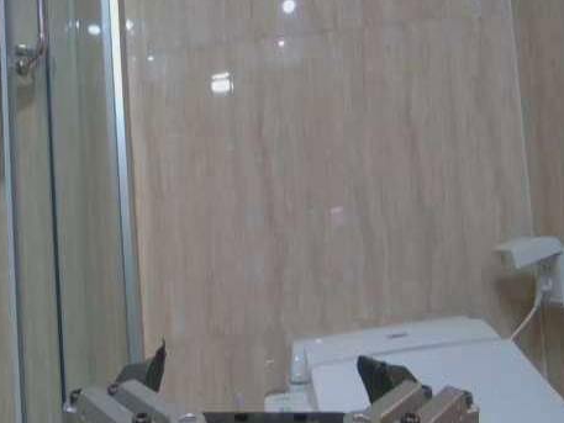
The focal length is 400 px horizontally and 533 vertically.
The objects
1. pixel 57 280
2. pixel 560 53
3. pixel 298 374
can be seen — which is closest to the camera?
pixel 57 280

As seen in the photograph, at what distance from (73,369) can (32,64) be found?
383 millimetres

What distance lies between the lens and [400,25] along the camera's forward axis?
115.8 centimetres

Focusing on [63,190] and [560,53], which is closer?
[63,190]

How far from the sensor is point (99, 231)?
0.846m

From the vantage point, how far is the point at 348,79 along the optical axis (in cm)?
113.1

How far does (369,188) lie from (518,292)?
0.451m

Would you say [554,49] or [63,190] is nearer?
[63,190]

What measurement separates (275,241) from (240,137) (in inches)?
9.07

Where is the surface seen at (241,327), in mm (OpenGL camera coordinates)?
(-109, -229, -1045)

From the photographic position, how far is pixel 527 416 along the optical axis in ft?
2.009

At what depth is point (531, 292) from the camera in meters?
1.123

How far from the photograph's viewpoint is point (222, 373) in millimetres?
1029

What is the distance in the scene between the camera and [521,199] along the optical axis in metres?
1.145

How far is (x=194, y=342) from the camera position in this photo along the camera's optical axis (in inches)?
40.55

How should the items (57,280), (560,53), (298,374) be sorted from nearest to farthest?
1. (57,280)
2. (298,374)
3. (560,53)

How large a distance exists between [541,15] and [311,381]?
90.9cm

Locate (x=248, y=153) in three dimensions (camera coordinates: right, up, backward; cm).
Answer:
(-9.2, 11.6, -108.8)

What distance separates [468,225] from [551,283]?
0.210 m

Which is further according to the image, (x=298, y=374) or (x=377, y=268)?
(x=377, y=268)

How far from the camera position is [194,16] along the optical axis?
110.7 cm

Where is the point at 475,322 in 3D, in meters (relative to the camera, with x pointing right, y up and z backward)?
(0.424, -0.185, -0.913)

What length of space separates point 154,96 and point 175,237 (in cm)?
29.2
